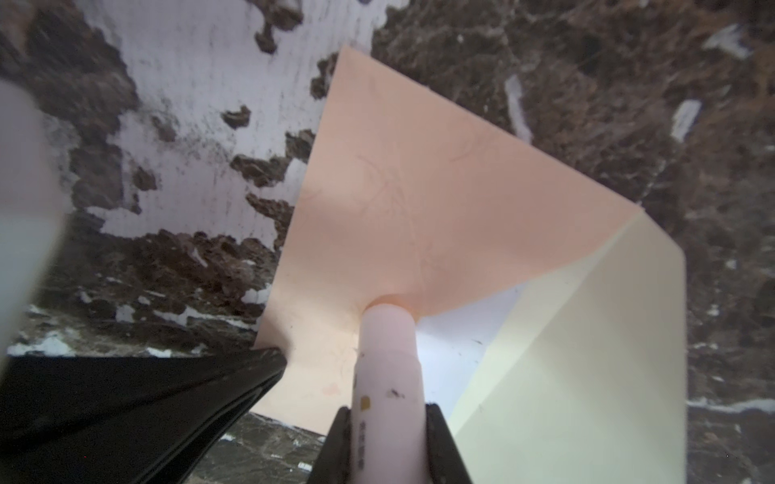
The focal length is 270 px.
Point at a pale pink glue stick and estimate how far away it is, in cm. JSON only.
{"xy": [388, 452], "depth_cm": 7.0}
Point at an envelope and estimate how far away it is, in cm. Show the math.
Position in the image: (534, 269)
Endpoints: (289, 228), (684, 344)
Size in pixels = sqrt((684 - 289)**2 + (344 - 228)**2) = 412 px
Actual size ~ 17.5 cm
Depth = focal length * actual size / size in pixels = 270 * 17.5 / 412 = 11.5 cm
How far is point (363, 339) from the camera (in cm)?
10.1
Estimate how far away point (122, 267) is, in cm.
11.0
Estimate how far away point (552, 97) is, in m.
0.084
